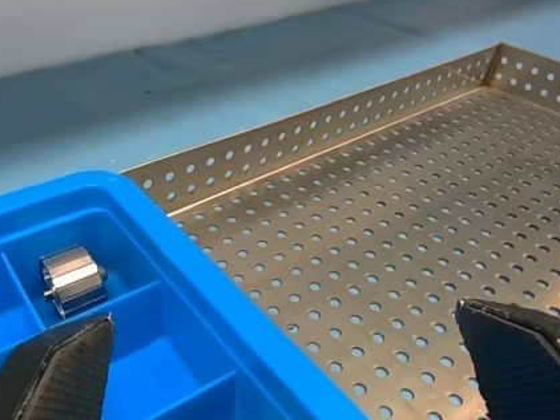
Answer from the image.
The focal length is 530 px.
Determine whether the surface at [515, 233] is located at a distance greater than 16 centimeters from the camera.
yes
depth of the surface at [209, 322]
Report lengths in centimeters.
19.5 centimeters
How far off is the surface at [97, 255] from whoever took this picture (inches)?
10.4 inches
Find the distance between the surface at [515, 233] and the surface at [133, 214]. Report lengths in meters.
0.252 meters
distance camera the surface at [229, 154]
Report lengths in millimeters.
348 millimeters
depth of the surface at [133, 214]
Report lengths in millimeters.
226 millimeters
